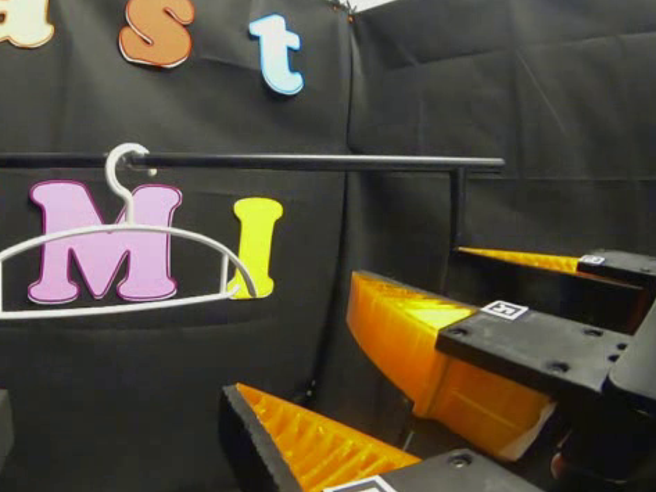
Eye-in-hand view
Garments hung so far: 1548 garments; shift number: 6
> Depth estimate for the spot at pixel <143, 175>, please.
87.9 cm
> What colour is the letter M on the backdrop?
Light purple
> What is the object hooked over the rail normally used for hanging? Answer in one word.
Clothes
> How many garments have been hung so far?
So far, 1548 garments have been hung.
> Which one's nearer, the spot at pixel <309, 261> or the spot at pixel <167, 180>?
the spot at pixel <167, 180>
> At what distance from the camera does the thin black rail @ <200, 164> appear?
41.5 cm
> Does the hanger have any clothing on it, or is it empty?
It is empty
